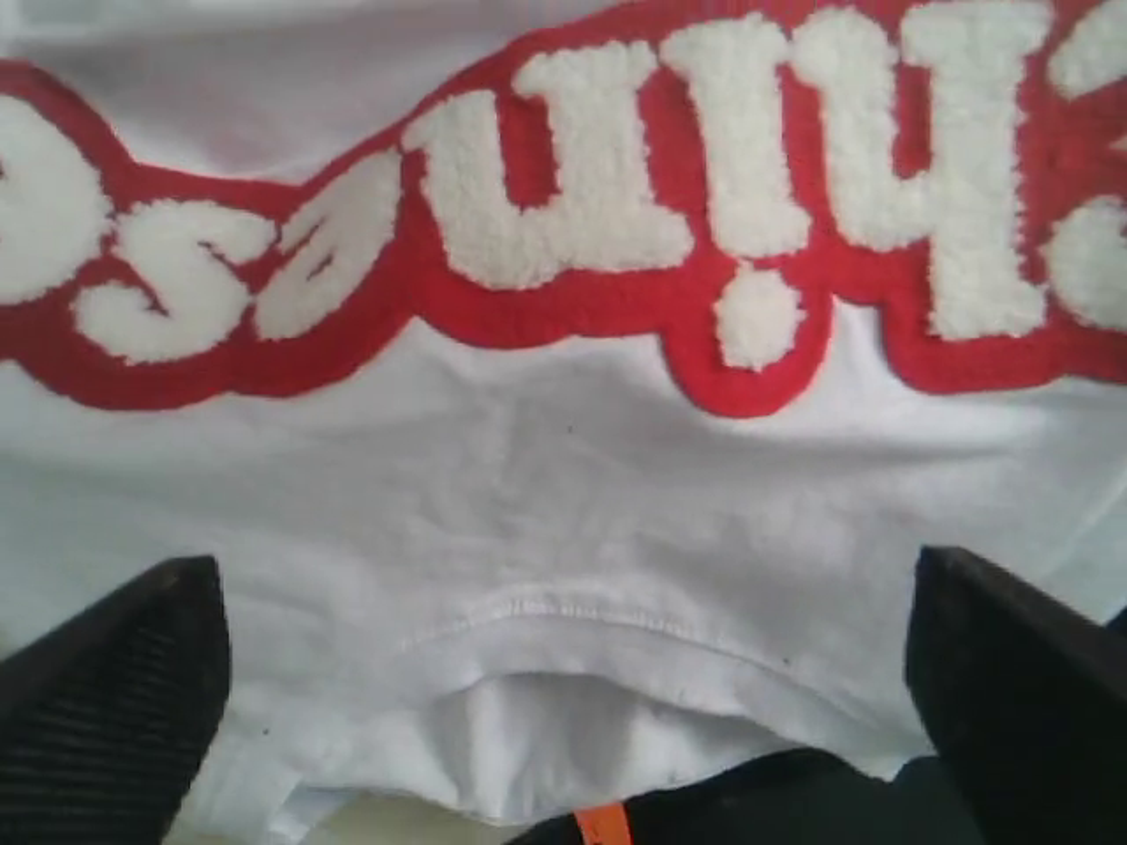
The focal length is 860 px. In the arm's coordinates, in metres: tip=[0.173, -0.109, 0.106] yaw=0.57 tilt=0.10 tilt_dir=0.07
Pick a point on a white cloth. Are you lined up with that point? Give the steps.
White cloth: at (534, 588)
Going straight down, the gripper lands at: (542, 428)
Error right in the image ≈ -0.001 m
Error up in the image ≈ -0.048 m
Image right, in the arm's axes = (cos(yaw), sin(yaw)) = (cos(0.57), sin(0.57)) = (0.842, 0.540)
Image up, in the arm's axes = (-sin(yaw), cos(yaw)) = (-0.540, 0.842)
Move = error right × image right + error up × image up = -0.001 × (0.842, 0.540) + (-0.048) × (-0.540, 0.842) = (0.025, -0.041) m
New position = tip + move = (0.173, -0.109) + (0.025, -0.041) = (0.198, -0.150) m
Distance to move = √(0.025² + (-0.041)²) = 0.048 m
Lined up (within 0.02 m)? 0.048 ≥ 0.02, so no
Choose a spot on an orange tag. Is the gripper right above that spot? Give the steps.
Orange tag: at (608, 819)
Going straight down, the gripper lands at: (542, 428)
Error right in the image ≈ 0.021 m
Error up in the image ≈ -0.143 m
Image right, in the arm's axes = (cos(yaw), sin(yaw)) = (cos(0.57), sin(0.57)) = (0.842, 0.540)
Image up, in the arm's axes = (-sin(yaw), cos(yaw)) = (-0.540, 0.842)
Move = error right × image right + error up × image up = 0.021 × (0.842, 0.540) + (-0.143) × (-0.540, 0.842) = (0.095, -0.109) m
New position = tip + move = (0.173, -0.109) + (0.095, -0.109) = (0.268, -0.218) m
Distance to move = √(0.095² + (-0.109)²) = 0.145 m
Lined up (within 0.02 m)? 0.145 ≥ 0.02, so no
